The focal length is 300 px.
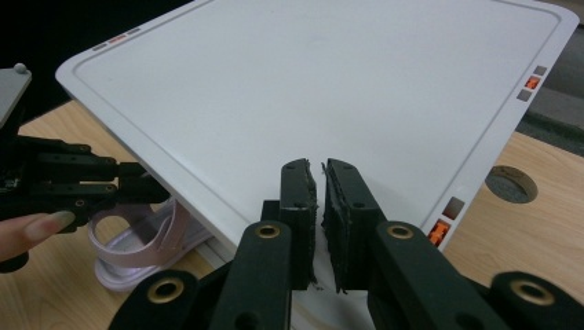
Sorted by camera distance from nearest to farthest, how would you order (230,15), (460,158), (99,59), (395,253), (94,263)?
(395,253) < (460,158) < (99,59) < (230,15) < (94,263)

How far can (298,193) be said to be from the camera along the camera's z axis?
0.266 feet

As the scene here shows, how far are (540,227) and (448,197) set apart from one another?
25.0 centimetres

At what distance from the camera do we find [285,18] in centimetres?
21.6

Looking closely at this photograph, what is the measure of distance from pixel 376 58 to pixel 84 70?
0.184 m

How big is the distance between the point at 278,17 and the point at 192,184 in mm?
154

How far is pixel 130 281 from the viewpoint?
25.3 centimetres

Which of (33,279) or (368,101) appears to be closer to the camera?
(368,101)

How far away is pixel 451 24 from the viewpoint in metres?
0.194

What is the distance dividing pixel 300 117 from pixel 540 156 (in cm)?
33.3

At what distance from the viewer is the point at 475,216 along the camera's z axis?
0.960 ft

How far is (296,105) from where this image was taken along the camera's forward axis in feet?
0.509

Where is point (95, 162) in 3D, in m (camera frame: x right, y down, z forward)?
(-0.152, -0.001, 0.231)

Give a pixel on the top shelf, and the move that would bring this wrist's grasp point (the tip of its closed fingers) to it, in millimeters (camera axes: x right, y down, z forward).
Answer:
(310, 88), offset (2, -48, 51)

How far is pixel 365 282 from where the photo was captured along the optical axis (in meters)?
0.075

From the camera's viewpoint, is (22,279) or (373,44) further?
(22,279)

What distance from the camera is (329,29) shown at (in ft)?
0.662

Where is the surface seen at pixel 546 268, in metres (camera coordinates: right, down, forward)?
(0.220, 0.090, 0.257)
